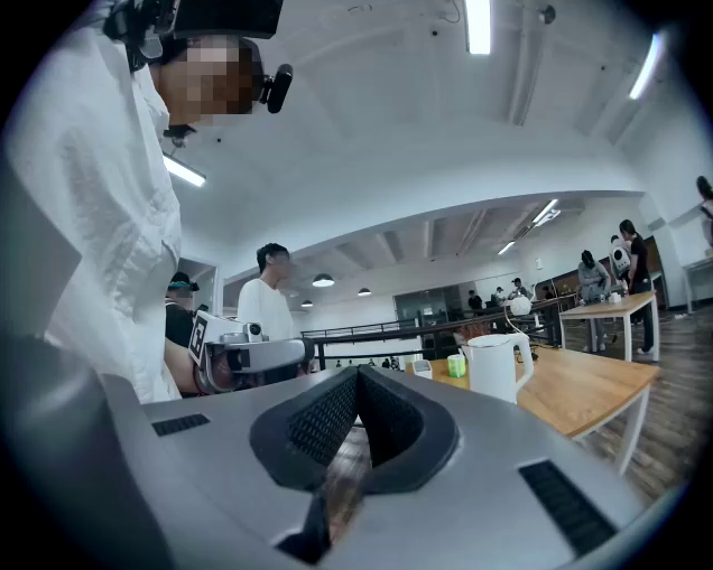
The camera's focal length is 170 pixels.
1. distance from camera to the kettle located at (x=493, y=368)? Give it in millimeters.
381 millimeters
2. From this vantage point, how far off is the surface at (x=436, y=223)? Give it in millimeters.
4091 millimeters
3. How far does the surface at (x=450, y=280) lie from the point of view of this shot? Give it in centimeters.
559.5 centimeters
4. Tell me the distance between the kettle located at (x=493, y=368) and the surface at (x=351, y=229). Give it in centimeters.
187.8 centimeters
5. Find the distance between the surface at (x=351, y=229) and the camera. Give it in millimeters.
1957 millimeters
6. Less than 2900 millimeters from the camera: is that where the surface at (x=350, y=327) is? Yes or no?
no
